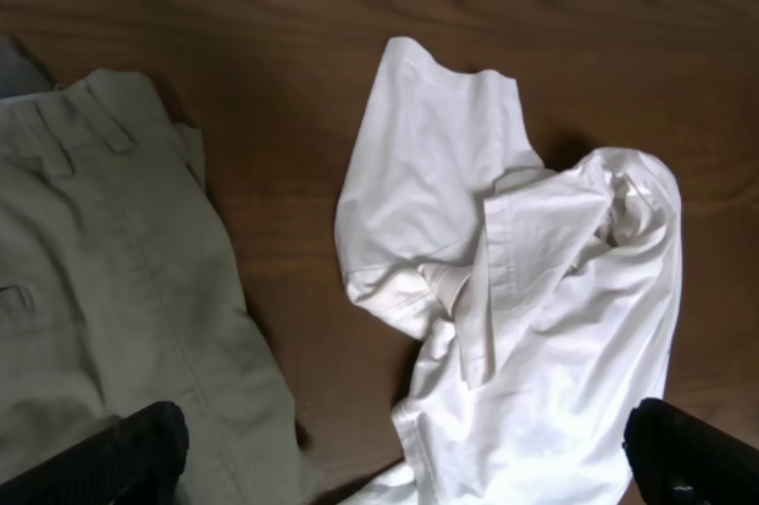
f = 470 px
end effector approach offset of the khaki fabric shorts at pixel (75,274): 5.3 inches
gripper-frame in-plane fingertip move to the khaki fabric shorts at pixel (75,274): 6.6 inches left; 1.5 inches down
